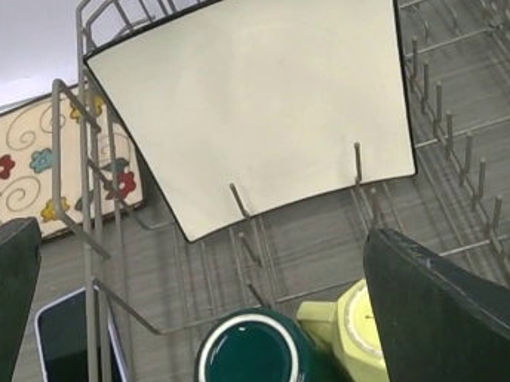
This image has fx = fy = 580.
Viewing this photo the right way up, on which side of the yellow cup at (363, 336) does the green mug at (267, 379) appear: right or left? Answer: left
If the gripper must move toward the yellow cup at (363, 336), should it shift left or right in the camera image? Answer: right
